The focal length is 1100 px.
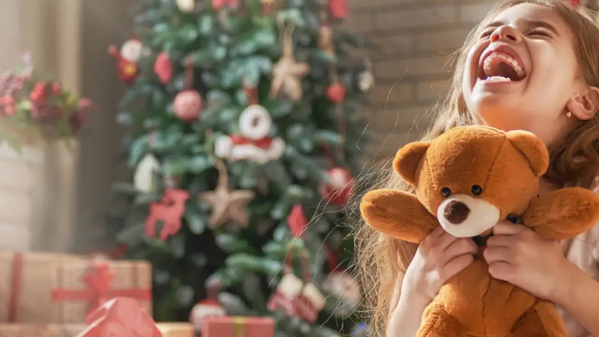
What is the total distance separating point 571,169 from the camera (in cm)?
134

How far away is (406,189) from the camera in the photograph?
150 cm

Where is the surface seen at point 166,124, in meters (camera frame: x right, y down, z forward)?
(-0.43, -0.14, 3.53)

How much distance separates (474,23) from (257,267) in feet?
4.13

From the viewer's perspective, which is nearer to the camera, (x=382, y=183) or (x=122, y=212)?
(x=382, y=183)

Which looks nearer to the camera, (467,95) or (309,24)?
(467,95)

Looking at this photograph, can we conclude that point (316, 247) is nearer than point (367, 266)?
No

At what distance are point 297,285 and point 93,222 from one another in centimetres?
104

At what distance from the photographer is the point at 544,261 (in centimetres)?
114

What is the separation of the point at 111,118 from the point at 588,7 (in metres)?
1.83

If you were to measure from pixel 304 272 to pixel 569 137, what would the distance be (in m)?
1.95

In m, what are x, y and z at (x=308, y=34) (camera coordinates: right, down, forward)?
(0.03, -0.42, 3.47)

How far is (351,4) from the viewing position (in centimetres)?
405

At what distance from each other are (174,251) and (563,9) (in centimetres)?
218

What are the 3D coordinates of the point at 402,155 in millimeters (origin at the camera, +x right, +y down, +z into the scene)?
(112, -14, 1199)

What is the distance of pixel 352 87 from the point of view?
11.9ft

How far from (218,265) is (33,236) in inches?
25.8

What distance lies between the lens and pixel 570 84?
1358mm

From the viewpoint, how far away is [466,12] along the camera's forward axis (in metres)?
3.90

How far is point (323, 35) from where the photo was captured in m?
3.47

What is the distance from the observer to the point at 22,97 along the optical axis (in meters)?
3.24

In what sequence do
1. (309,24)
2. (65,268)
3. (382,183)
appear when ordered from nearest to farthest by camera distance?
1. (382,183)
2. (65,268)
3. (309,24)

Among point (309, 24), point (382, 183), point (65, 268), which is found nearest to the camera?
point (382, 183)
